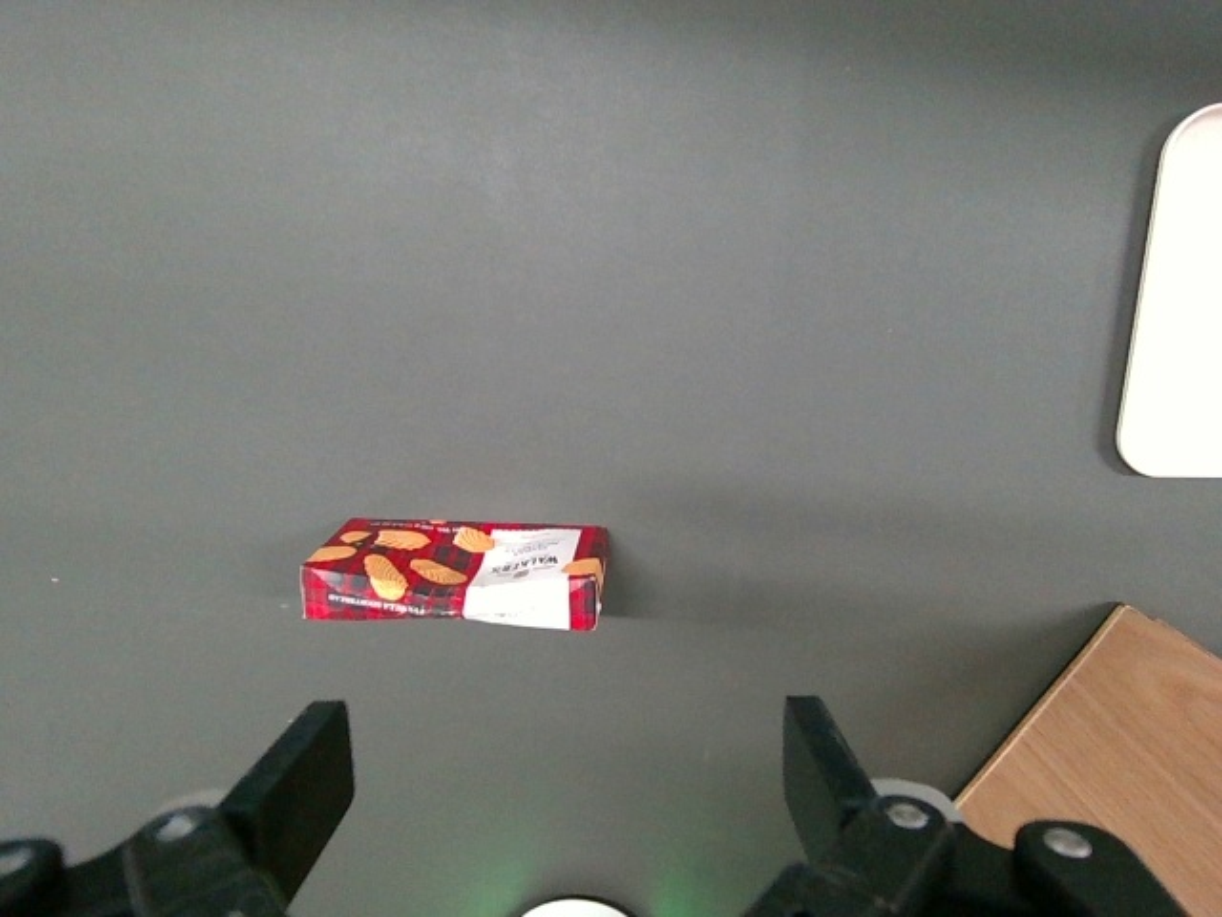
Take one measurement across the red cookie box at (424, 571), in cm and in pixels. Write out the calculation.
Real size ≈ 21.7 cm
Edge pixels: (303, 567), (602, 578)
Size in pixels = √((602 − 303)² + (578 − 567)²) = 299 px
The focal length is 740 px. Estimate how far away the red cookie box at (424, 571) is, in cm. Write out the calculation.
Depth = focal length × real size ÷ size in pixels = 740 × 21.7 ÷ 299 = 53.7 cm
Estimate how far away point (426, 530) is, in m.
0.609
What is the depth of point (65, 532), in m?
0.633
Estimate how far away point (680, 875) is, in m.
0.689
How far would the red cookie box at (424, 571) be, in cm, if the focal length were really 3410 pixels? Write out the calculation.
Depth = focal length × real size ÷ size in pixels = 3410 × 21.7 ÷ 299 = 247.5 cm
